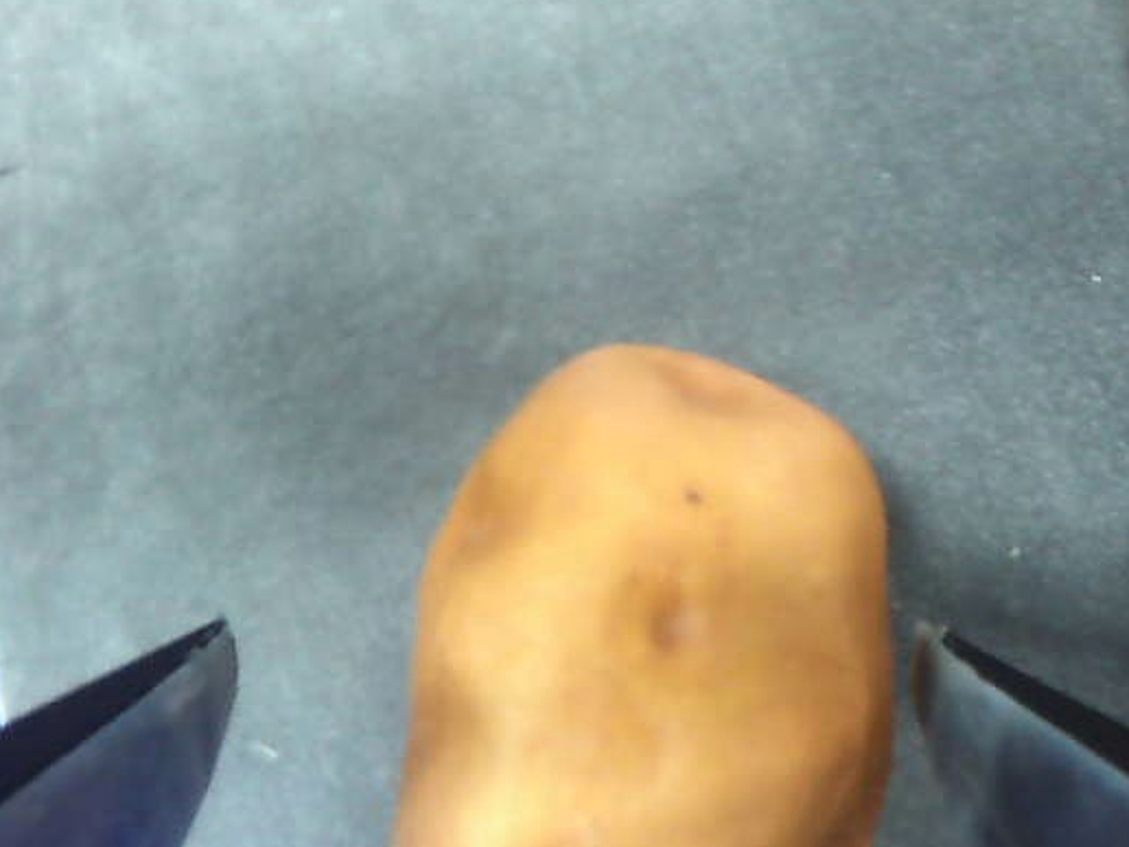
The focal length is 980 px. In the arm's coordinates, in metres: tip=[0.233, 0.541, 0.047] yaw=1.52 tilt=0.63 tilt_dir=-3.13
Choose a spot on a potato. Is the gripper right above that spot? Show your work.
Potato: pixel (653, 659)
Where the gripper would land: (591, 646)
Offset right in the image ≈ 0.008 m
Offset up in the image ≈ -0.004 m
Image right, in the arm's axes = (cos(yaw), sin(yaw)) = (cos(1.52), sin(1.52)) = (0.051, 0.999)
Image up, in the arm's axes = (-sin(yaw), cos(yaw)) = (-0.999, 0.051)
Move = offset right × image right + offset up × image up = 0.008 × (0.051, 0.999) + (-0.004) × (-0.999, 0.051) = (0.004, 0.008) m
Goal = tip + move = (0.233, 0.541) + (0.004, 0.008) = (0.237, 0.549) m
Length of the move = √(0.004² + 0.008²) = 0.009 m
Lined up (within 0.02 m)? 0.009 < 0.02, so yes
